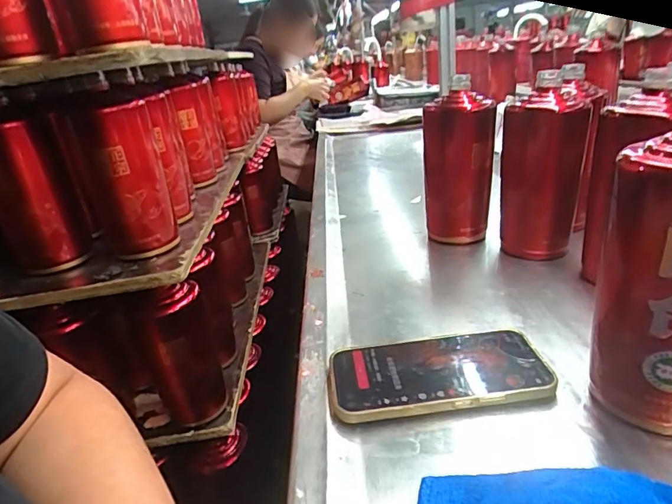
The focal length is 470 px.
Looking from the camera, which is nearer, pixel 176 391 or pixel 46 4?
pixel 46 4

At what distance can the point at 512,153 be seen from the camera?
1.948ft

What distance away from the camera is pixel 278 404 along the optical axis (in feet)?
2.77

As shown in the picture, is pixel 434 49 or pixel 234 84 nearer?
pixel 234 84

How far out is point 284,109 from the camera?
1.29 metres

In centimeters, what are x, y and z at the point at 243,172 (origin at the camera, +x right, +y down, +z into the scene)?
(-20.3, -17.5, 102.4)

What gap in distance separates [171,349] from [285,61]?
4.041 feet

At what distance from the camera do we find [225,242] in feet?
2.43

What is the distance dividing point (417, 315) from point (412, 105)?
3.649ft

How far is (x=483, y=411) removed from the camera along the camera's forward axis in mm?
323

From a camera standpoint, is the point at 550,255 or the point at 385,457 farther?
the point at 550,255

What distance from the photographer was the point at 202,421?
565 mm

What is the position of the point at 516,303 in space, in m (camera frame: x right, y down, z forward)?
(0.172, 0.049, 0.444)

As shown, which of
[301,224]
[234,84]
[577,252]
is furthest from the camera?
[301,224]

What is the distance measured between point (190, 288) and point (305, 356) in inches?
7.95

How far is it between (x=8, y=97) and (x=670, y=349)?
1.875 ft

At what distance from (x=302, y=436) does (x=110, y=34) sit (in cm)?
37.5

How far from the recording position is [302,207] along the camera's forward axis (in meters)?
1.71

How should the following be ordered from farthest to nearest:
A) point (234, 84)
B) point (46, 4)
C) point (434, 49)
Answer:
point (434, 49), point (234, 84), point (46, 4)

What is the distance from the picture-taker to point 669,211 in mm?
237

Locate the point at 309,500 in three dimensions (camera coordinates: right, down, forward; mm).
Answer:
(-15, 143, 269)

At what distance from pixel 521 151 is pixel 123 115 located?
0.46 m

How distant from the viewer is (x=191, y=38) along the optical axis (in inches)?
26.45
